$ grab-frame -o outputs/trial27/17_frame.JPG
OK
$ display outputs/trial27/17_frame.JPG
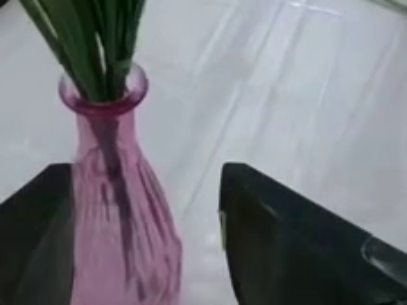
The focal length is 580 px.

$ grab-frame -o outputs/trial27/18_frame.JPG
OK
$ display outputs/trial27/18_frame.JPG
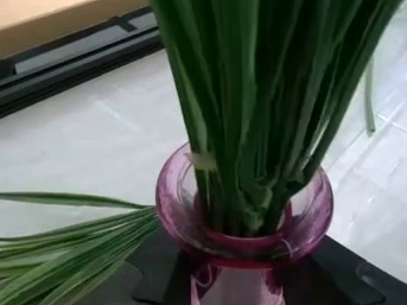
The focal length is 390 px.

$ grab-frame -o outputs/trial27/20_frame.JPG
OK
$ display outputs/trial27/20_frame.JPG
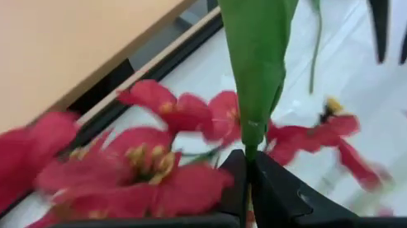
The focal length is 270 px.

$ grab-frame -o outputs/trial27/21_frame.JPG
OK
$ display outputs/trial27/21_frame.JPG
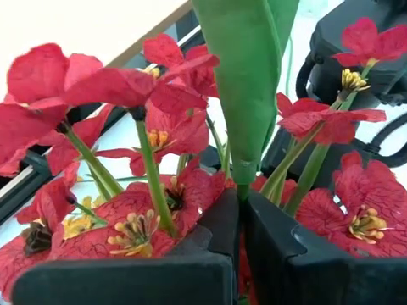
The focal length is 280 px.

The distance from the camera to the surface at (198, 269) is 0.035 metres.
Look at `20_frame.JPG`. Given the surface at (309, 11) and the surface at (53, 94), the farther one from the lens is the surface at (309, 11).
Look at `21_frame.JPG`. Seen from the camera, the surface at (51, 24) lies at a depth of 0.504 metres.
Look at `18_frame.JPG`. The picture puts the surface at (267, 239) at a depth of 0.078 metres.
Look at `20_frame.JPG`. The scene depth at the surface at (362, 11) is 0.512 metres.
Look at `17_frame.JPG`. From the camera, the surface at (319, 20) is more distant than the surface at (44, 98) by 0.084 metres.
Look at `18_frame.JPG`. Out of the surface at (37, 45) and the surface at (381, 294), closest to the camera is the surface at (381, 294).
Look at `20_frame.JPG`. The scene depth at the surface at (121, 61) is 0.485 metres.
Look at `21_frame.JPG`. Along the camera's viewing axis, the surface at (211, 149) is 0.327 metres out.
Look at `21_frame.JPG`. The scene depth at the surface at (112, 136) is 0.424 metres.
